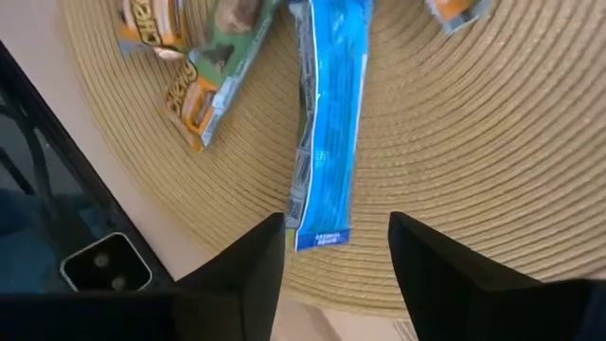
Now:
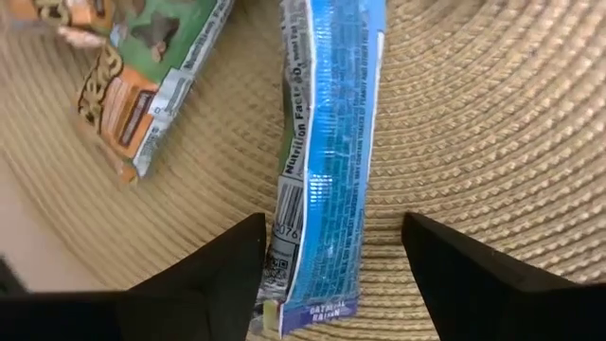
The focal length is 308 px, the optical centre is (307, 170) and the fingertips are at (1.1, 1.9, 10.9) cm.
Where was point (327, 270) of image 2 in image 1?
[325, 210]
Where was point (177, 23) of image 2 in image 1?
[232, 48]
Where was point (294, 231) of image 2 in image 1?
[306, 184]
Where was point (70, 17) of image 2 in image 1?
[161, 40]
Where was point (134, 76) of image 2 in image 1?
[204, 82]
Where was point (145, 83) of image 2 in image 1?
[210, 86]
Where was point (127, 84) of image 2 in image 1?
[199, 87]
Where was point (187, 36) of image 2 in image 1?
[238, 56]
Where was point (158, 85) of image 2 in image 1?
[219, 87]
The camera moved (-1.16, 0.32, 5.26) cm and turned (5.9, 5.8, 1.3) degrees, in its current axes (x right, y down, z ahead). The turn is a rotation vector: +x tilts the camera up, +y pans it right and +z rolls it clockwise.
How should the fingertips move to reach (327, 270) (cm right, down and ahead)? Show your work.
In image 1: (325, 210)
Lens distortion: small
With the camera's turn undone = (325, 210) rotated by (-5.9, -5.8, -1.3) degrees = (295, 243)
Disparity in x = 295 - 327 = -32 px
Pixels from centre = 295 - 307 = -12 px
Depth = (focal length * move right - pixels from centre * move ahead) / disparity = (308 * (-1.16) - (-12) * 5.26) / (-32) = (-357.28 - (-63.12)) / (-32) = -294.16 / (-32) = 9.2 cm
Right of the camera = (x - centre x) * depth / focal length = (327 - 307) * 9.2 / 308 = 0.6 cm
Down from the camera = (y - centre y) * depth / focal length = (270 - 170) * 9.2 / 308 = 3.0 cm
Offset = (right, down, depth) - fingertips = (0.6, 3.0, 9.2) - (1.1, 1.9, 10.9) = (-0.5, 1.1, -1.7) cm
Would closing now pinch that exact spot? yes
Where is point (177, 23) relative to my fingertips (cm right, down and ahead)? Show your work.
In image 1: (232, 48)
Lens distortion: small
With the camera's turn undone = (232, 48) rotated by (-5.9, -5.8, -1.3) degrees = (199, 82)
Disparity in y = 82 - 23 = 59 px
Pixels from centre = 82 - 170 = -88 px
Depth = (focal length * move down - pixels from centre * move ahead) / disparity = (308 * 0.32 - (-88) * 5.26) / 59 = (98.56 - (-462.88)) / 59 = 561.44 / 59 = 9.5 cm
Right of the camera = (x - centre x) * depth / focal length = (177 - 307) * 9.5 / 308 = -4.0 cm
Down from the camera = (y - centre y) * depth / focal length = (23 - 170) * 9.5 / 308 = -4.5 cm
Offset = (right, down, depth) - fingertips = (-4.0, -4.5, 9.5) - (1.1, 1.9, 10.9) = (-5.1, -6.4, -1.4) cm
Would closing now pinch that exact spot? no
